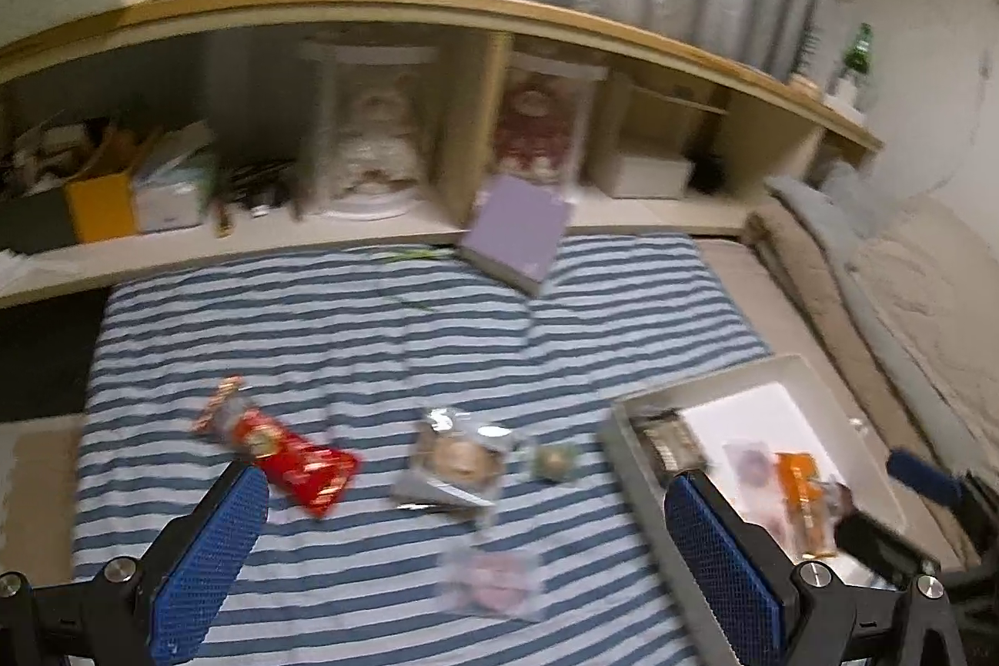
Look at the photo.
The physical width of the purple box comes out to 0.105 m.
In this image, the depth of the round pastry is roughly 0.379 m.
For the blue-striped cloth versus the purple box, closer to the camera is the blue-striped cloth.
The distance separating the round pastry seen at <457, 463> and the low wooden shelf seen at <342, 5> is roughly 0.422 m.
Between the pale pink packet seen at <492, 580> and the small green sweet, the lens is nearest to the pale pink packet.
